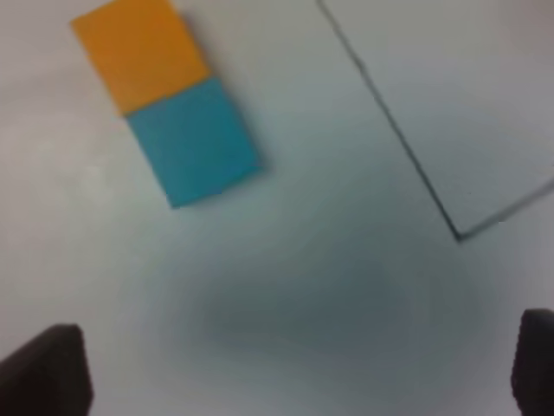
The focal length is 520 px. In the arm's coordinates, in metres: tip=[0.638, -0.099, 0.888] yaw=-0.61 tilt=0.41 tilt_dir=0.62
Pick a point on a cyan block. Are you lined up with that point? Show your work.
Cyan block: at (191, 133)
Where the gripper would land: (250, 280)
Offset right in the image ≈ -0.024 m
Offset up in the image ≈ 0.062 m
Image right, in the arm's axes = (cos(yaw), sin(yaw)) = (cos(-0.61), sin(-0.61)) = (0.820, -0.573)
Image up, in the arm's axes = (-sin(yaw), cos(yaw)) = (0.573, 0.820)
Move = offset right × image right + offset up × image up = -0.024 × (0.820, -0.573) + 0.062 × (0.573, 0.820) = (0.016, 0.065) m
New position = tip + move = (0.638, -0.099) + (0.016, 0.065) = (0.654, -0.034) m
Distance to move = √(0.016² + 0.065²) = 0.067 m
Lined up (within 0.02 m)? 0.067 ≥ 0.02, so no
